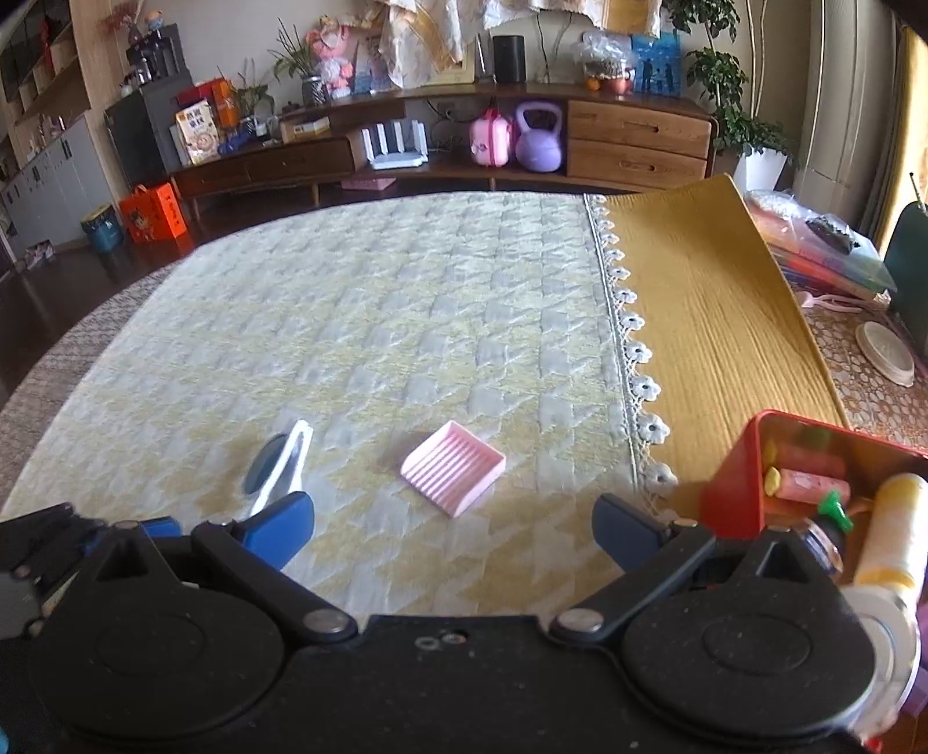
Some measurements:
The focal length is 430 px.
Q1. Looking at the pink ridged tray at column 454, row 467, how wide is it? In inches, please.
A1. I'd estimate 1.7 in.

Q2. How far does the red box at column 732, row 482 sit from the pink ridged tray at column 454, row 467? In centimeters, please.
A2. Roughly 14.4 cm.

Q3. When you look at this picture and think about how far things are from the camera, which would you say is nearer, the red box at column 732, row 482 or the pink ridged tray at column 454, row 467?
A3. It looks like the red box is nearer.

